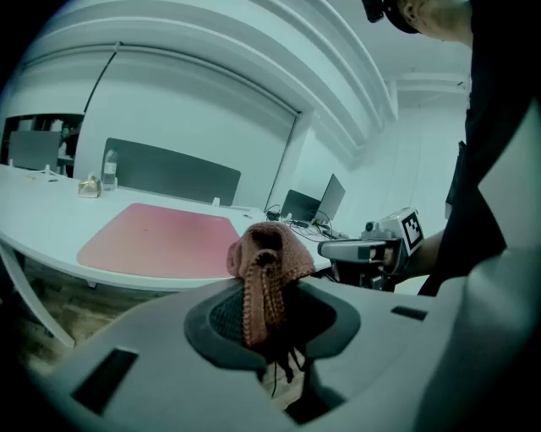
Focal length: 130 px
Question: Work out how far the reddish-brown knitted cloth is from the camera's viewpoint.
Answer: ~91 millimetres

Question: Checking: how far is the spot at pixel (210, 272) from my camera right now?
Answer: ~264 millimetres

